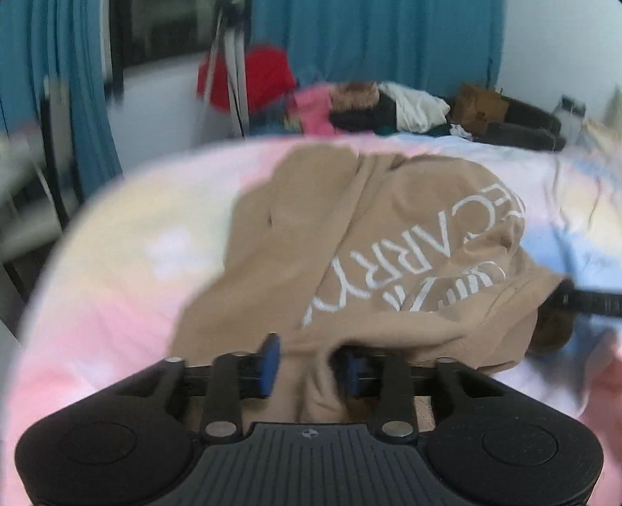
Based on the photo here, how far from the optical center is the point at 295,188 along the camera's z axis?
0.330 meters

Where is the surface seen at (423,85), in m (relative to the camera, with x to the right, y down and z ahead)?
(0.649, -0.982, 1.475)

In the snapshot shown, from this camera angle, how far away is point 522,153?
635 millimetres

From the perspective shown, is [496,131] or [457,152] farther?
[496,131]

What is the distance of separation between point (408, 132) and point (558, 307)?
1093mm

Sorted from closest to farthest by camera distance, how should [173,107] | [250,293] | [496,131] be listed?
[250,293], [496,131], [173,107]

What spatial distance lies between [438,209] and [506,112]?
5.647 ft

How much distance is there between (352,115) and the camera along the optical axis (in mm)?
1116

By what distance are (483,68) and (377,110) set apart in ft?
3.872

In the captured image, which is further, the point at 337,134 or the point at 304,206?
the point at 337,134

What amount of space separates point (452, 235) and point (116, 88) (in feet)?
5.157

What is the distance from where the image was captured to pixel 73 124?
1.001 meters

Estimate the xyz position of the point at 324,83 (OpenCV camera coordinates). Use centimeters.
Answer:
(6.6, -81.3, 128.7)

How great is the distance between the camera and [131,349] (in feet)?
0.623

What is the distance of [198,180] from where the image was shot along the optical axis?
386 mm

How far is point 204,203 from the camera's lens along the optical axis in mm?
347

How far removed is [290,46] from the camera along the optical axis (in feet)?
3.881

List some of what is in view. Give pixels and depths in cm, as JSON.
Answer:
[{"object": "pastel bedspread", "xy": [118, 278], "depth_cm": 24.4}, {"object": "tan T-shirt", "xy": [348, 246], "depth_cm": 26.4}]
